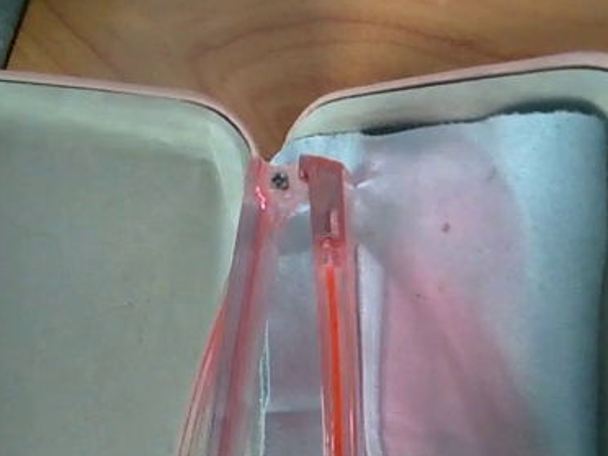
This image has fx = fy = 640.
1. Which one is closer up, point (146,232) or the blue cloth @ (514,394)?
Closer: the blue cloth @ (514,394)
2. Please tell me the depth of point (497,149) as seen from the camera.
Close to 100 mm.
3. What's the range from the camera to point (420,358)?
The depth is 107 mm.
